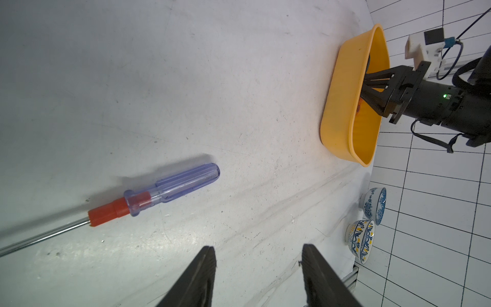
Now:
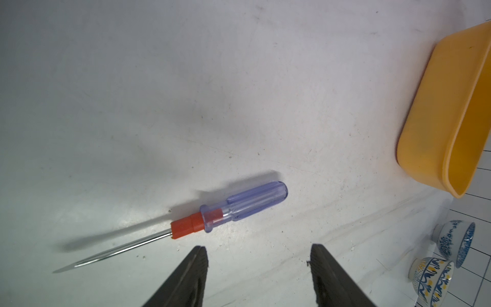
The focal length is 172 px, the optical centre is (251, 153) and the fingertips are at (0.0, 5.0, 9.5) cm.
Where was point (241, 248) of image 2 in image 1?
[179, 232]
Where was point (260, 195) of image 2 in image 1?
[191, 176]
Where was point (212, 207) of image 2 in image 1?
[137, 191]
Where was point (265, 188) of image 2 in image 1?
[197, 169]
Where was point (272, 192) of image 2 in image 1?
[204, 173]
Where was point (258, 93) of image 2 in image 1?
[179, 80]
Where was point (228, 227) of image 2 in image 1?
[160, 211]
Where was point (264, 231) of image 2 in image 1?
[202, 212]
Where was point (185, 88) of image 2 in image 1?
[92, 72]
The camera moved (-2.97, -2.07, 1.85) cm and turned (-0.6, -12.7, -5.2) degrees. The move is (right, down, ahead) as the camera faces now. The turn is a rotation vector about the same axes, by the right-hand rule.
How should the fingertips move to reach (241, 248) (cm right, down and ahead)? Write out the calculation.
Same point in image 1: (179, 232)
Lens distortion: small
Without the rotation = (179, 232) rotated by (0.6, 12.7, 5.2) degrees = (215, 220)
Shift in y = 220 - 248 = -28 px
Pixels from centre = 220 - 153 = 67 px
Depth = (focal length · move down - pixels from centre · move ahead) / shift = (172 · (-2.07) - 67 · 1.85) / (-28) = (-356.04 - 123.95) / (-28) = -479.99 / (-28) = 17.1 cm
Right of the camera ≈ -1.1 cm
Down from the camera ≈ 8.9 cm
Offset = (right, down, depth) - fingertips = (-1.1, 8.9, 17.1) - (0.0, 5.0, 9.5) = (-1.1, 3.9, 7.6) cm
Between the fingers? no
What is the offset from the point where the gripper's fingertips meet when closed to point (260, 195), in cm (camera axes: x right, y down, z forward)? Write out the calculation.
Same point in image 1: (191, 176)
Lens distortion: small
Without the rotation = (191, 176) rotated by (0.6, 12.7, 5.2) degrees = (230, 169)
Shift in x = 230 - 260 = -30 px
Pixels from centre = 230 - 251 = -21 px
Depth = (focal length · move right - pixels from centre · move ahead) / shift = (172 · (-2.97) - (-21) · 1.85) / (-30) = (-510.84 - (-38.85)) / (-30) = -471.99 / (-30) = 15.7 cm
Right of the camera ≈ 0.8 cm
Down from the camera ≈ 3.6 cm
Offset = (right, down, depth) - fingertips = (0.8, 3.6, 15.7) - (0.0, 5.0, 9.5) = (0.8, -1.4, 6.2) cm
Between the fingers? no
